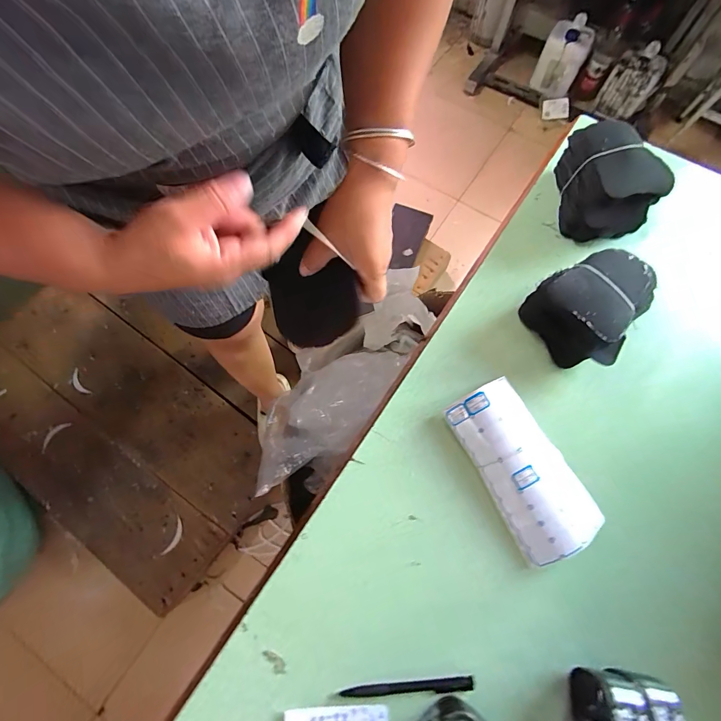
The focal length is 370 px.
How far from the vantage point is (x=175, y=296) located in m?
0.52

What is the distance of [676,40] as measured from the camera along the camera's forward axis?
53.72 inches

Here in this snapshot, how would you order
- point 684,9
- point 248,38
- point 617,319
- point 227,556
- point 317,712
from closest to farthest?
1. point 248,38
2. point 317,712
3. point 617,319
4. point 227,556
5. point 684,9

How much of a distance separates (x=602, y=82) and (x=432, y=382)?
5.747 ft

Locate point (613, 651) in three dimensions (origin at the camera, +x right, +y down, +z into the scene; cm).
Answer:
(26.7, 30.7, 38.7)

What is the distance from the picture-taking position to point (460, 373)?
49.3 centimetres

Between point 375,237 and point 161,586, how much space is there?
3.429ft

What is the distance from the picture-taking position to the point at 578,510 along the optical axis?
1.354 feet

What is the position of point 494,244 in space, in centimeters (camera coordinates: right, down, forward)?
(20.7, -17.9, 56.5)

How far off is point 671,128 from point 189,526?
2407mm

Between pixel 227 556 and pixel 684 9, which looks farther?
pixel 684 9

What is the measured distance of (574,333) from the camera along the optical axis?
0.46 m

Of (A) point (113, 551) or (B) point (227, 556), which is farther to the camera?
(B) point (227, 556)

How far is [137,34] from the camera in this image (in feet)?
0.47

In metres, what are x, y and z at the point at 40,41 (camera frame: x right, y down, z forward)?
(-0.121, -0.121, 0.139)

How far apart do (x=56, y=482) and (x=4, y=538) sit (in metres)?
0.15

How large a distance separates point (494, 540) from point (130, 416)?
3.482 feet

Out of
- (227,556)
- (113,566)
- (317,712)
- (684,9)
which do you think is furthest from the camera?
(684,9)

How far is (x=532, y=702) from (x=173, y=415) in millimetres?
1032

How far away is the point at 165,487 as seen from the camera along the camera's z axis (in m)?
1.02

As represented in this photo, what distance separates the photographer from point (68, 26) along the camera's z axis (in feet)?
0.45

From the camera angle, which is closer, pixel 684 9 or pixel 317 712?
pixel 317 712

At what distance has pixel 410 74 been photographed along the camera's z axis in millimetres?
287
